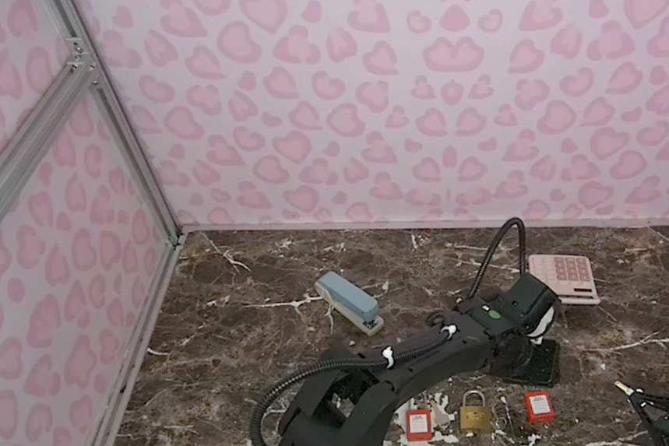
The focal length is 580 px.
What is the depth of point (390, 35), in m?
0.957
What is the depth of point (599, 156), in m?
1.145
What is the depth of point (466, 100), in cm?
104.8
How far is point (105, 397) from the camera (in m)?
1.028
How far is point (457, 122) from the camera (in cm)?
108.2
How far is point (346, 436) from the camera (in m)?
0.561
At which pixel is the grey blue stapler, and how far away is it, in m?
(356, 306), 1.033 m
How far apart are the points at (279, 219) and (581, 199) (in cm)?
64.6
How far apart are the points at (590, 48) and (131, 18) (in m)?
0.746
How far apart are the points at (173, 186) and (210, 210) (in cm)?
8.9
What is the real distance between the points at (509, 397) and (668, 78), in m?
0.620
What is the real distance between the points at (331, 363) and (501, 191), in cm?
72.4
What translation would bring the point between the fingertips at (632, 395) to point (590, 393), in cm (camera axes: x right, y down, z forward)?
-0.8, 3.1, 17.2
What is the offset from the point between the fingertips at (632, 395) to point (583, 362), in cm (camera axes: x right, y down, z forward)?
-0.9, -1.5, 21.2
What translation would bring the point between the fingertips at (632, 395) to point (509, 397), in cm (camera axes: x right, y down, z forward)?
-14.6, 3.7, 16.5
